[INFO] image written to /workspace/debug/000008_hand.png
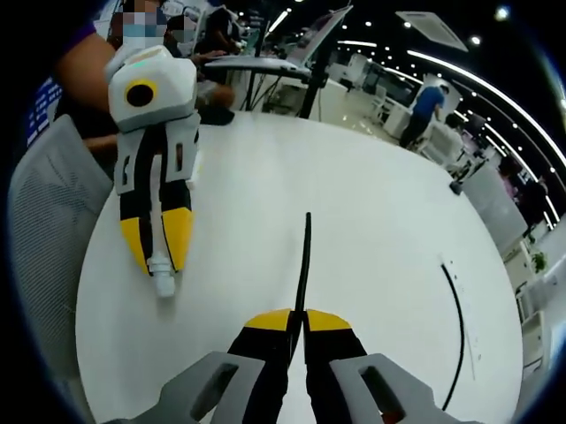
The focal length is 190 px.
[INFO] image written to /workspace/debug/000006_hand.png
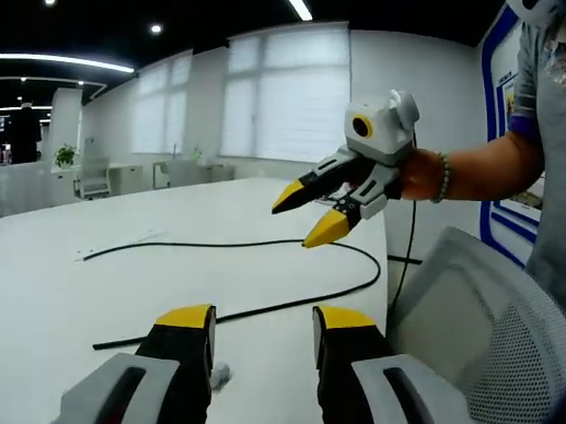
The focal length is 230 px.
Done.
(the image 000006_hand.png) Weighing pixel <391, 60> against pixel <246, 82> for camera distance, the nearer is pixel <391, 60>.
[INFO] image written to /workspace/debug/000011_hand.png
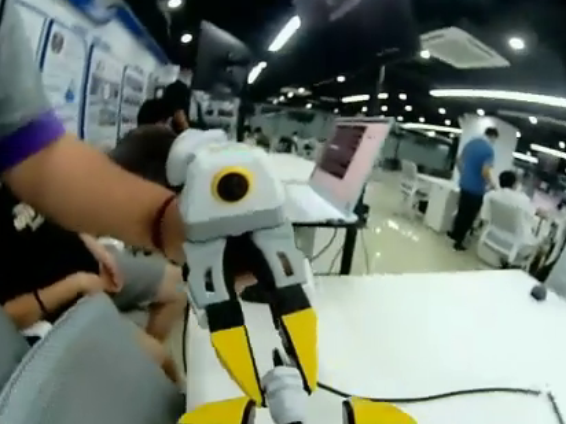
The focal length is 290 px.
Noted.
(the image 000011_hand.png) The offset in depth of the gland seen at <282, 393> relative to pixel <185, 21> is -286.1 cm.
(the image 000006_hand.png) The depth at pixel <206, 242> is 57.8 cm.
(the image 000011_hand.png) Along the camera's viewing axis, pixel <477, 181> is 296.7 cm out.
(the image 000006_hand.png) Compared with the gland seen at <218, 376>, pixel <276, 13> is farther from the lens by 209.4 cm.
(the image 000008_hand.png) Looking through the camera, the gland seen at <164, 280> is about 11.3 cm away.
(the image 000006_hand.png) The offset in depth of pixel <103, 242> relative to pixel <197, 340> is 39.5 cm.
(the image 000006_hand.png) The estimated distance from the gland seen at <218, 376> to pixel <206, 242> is 41.3 cm.
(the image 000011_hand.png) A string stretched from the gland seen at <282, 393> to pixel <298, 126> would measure 560.2 cm.
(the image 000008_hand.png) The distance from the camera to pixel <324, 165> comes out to 35.1 cm.
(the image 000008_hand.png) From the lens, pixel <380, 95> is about 333.5 cm away.
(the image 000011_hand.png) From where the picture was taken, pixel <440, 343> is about 45.5 cm away.
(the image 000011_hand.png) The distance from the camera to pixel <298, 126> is 543.4 cm.
